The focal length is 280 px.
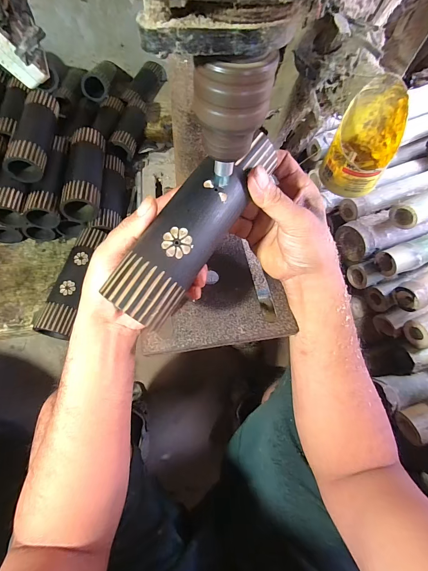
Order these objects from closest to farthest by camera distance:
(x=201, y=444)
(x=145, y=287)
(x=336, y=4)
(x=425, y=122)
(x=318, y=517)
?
1. (x=145, y=287)
2. (x=318, y=517)
3. (x=336, y=4)
4. (x=425, y=122)
5. (x=201, y=444)

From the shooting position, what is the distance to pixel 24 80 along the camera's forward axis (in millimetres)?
225

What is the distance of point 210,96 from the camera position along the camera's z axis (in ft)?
0.447

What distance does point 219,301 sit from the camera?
310 mm

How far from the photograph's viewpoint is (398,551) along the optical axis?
0.238 meters

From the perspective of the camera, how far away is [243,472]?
18.70 inches

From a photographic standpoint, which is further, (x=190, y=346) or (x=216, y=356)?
(x=216, y=356)

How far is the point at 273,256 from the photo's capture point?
28.3cm

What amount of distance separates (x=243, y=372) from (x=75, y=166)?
0.763 meters

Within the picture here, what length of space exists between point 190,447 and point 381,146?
887mm

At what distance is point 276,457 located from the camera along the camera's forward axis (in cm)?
40.3

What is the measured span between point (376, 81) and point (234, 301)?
1.183 feet

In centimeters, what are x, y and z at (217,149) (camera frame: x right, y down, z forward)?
(0.2, -8.1, 16.4)

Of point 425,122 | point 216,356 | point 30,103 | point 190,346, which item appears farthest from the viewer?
point 216,356

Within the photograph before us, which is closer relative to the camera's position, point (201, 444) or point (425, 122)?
point (425, 122)

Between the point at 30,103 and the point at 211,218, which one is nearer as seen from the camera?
the point at 211,218

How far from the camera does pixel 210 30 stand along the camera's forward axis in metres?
0.102

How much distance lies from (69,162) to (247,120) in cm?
44.3

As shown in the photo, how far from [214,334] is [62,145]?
0.455m

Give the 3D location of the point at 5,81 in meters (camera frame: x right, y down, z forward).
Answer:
(-0.427, -0.417, 0.539)

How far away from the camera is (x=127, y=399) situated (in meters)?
0.293

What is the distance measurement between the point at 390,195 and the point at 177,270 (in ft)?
1.768

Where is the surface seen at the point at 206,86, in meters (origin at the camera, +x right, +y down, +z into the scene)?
(-0.004, -0.097, 0.132)
